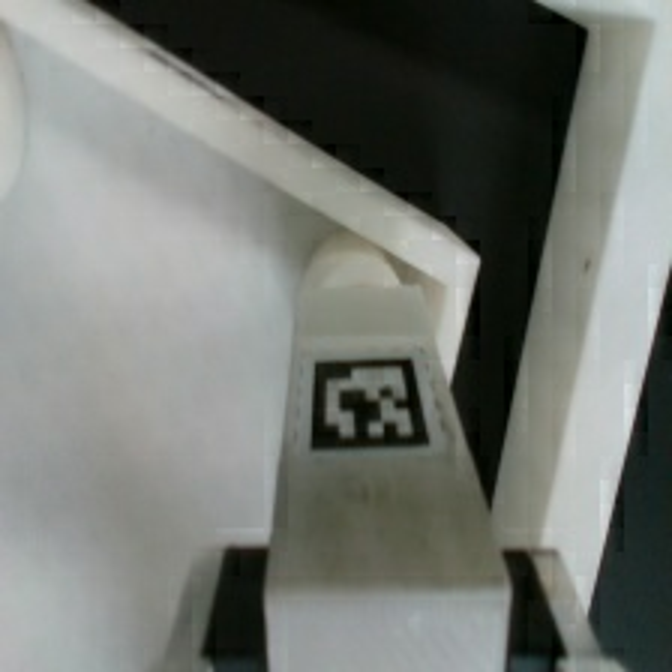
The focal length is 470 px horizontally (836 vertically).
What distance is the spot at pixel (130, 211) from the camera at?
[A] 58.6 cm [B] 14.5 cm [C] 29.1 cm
B
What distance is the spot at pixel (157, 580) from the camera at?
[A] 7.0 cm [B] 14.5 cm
B
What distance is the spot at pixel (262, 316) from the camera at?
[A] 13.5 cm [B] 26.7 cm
A
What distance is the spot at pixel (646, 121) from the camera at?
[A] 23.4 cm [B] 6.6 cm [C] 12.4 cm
C
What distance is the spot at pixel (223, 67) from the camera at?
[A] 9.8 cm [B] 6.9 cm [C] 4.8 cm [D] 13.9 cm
D
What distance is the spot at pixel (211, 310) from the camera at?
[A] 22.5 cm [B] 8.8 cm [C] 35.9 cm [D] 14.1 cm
D
